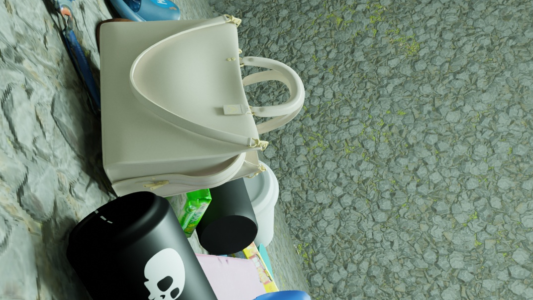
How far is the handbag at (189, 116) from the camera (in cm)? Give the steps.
Edge pixels: (100, 102), (304, 102)
True size ≈ 20.7 cm
Size in pixels = 304 − 100 = 204 px
Focal length ≈ 460 px
Distance = focal length × true size / size in pixels = 460 × 20.7 / 204 = 46.7 cm
